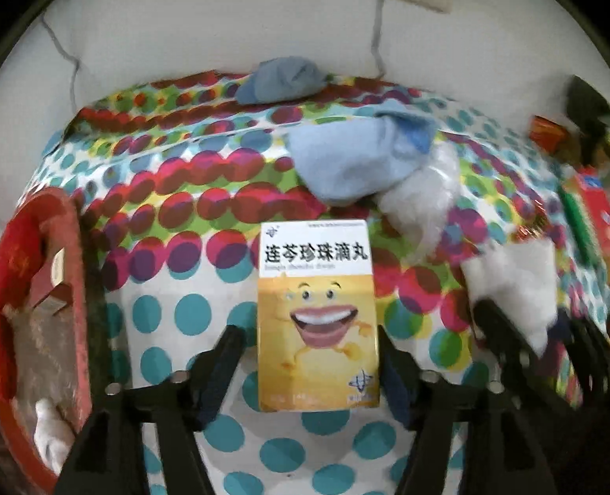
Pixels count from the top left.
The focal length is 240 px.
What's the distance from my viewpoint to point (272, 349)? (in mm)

92 millimetres

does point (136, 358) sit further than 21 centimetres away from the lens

Nope

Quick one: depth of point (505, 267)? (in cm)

9.7 centimetres

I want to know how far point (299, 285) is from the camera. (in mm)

101 millimetres

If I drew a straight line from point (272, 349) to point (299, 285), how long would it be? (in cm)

2.9 centimetres

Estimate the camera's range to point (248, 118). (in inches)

7.4 inches

